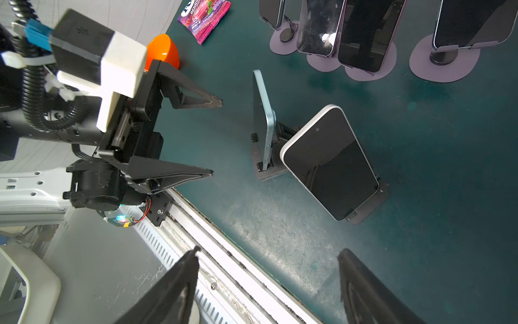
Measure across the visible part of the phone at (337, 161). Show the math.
Real size ~ 7.0 cm
Edges: (307, 189), (358, 142)
Apparent size = sqrt((358 - 307)**2 + (189 - 142)**2) = 69 px
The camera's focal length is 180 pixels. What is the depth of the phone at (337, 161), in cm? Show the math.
Distance from the camera = focal length * real size / apparent size = 180 * 7.0 / 69 = 18.3 cm
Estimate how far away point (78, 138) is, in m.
0.193
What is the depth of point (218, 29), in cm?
52.0
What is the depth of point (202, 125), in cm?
45.9
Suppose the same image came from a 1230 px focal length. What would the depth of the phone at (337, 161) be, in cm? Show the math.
Distance from the camera = focal length * real size / apparent size = 1230 * 7.0 / 69 = 124.8 cm
